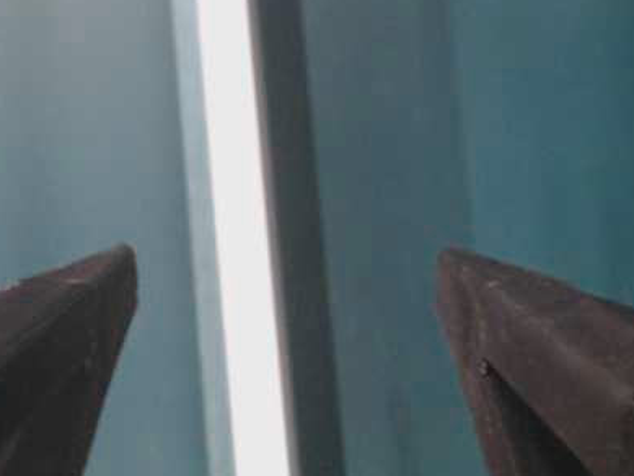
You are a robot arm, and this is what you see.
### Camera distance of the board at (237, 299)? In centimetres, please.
roughly 35.9 centimetres

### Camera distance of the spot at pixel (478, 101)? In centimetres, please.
roughly 36.1 centimetres

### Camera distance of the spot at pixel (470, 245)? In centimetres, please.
roughly 35.8 centimetres

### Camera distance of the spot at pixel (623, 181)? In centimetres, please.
roughly 35.5 centimetres

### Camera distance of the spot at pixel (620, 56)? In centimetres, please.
roughly 36.0 centimetres

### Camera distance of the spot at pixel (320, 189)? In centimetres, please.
roughly 36.2 centimetres

